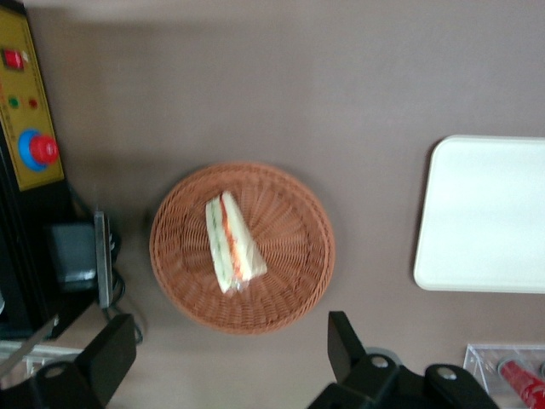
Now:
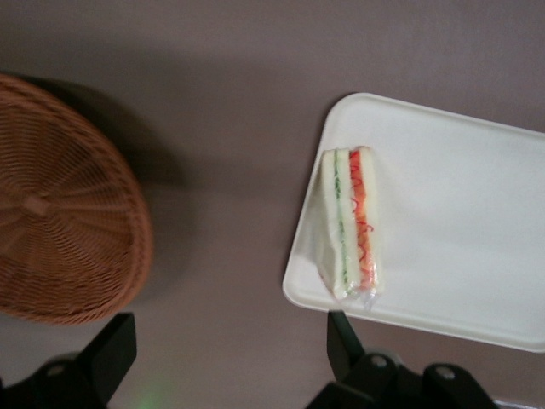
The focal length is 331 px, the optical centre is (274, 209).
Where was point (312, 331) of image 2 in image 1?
[437, 312]
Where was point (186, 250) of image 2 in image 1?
[341, 264]
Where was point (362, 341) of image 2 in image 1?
[475, 314]
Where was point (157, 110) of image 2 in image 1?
[322, 171]
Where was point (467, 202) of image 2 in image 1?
[529, 193]
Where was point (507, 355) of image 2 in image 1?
out of view
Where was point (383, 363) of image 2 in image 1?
on the gripper
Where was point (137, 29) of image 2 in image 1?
[311, 126]
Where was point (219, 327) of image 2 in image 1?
[365, 324]
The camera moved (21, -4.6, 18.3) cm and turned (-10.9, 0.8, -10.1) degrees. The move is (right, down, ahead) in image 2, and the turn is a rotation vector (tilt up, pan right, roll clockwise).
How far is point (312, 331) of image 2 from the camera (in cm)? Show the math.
Same point in image 1: (437, 312)
Lens distortion: small
With the camera's turn undone = (437, 312) rotated by (10.9, -0.8, 10.1) degrees = (410, 271)
Disparity in x = 410 − 312 = 98 px
Pixels from centre = 410 − 274 = 136 px
Depth = (focal length × move right − pixels from centre × move ahead) ÷ disparity = (331 × 21 − 136 × 18.3) ÷ 98 = (6951 − 2488.8) ÷ 98 = 4462.2 ÷ 98 = 45.5 cm
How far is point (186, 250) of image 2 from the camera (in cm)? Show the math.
Same point in image 1: (341, 264)
Lens distortion: small
With the camera's turn undone = (341, 264) rotated by (10.9, -0.8, 10.1) degrees = (330, 211)
Disparity in x = 330 − 186 = 144 px
Pixels from centre = 330 − 274 = 56 px
Depth = (focal length × move right − pixels from centre × move ahead) ÷ disparity = (331 × 21 − 56 × 18.3) ÷ 144 = (6951 − 1024.8) ÷ 144 = 5926.2 ÷ 144 = 41.2 cm
